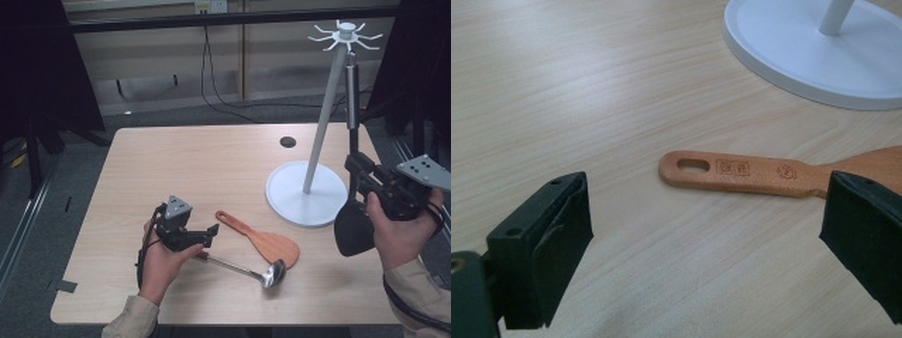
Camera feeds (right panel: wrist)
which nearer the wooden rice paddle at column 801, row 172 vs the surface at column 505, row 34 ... The wooden rice paddle at column 801, row 172
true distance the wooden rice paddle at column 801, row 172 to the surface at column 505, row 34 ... 26.6 cm
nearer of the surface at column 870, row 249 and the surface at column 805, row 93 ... The surface at column 870, row 249
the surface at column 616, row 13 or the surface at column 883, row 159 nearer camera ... The surface at column 883, row 159
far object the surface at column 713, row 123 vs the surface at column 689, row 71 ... The surface at column 689, row 71
